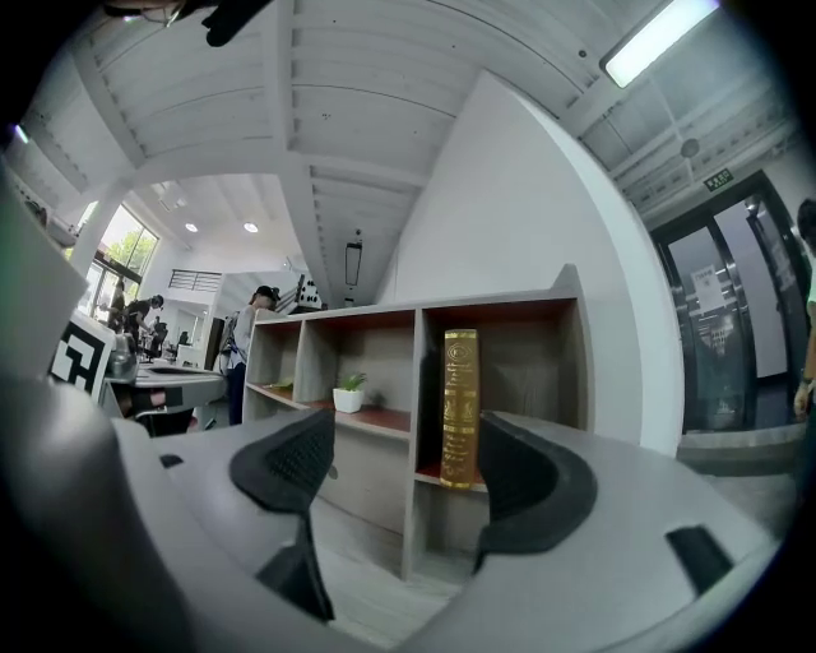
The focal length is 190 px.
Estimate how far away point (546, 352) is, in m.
0.331
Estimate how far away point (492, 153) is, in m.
0.611
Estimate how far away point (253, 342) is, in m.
0.549
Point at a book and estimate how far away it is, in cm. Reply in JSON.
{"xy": [458, 407], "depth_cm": 23.9}
